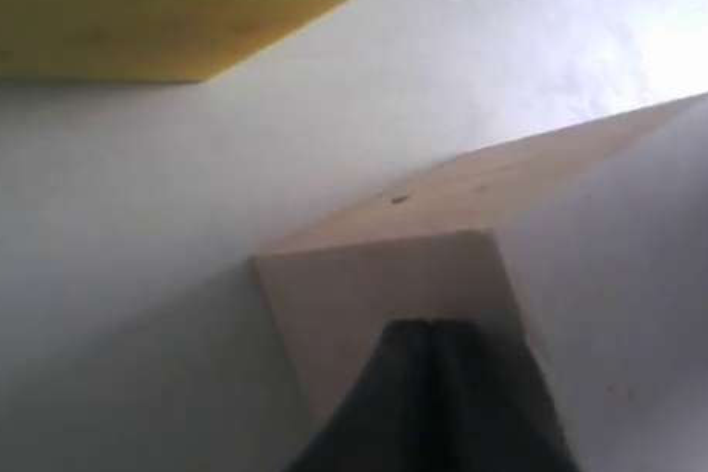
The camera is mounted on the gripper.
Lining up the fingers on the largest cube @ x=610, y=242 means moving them 28 mm right and 18 mm up.
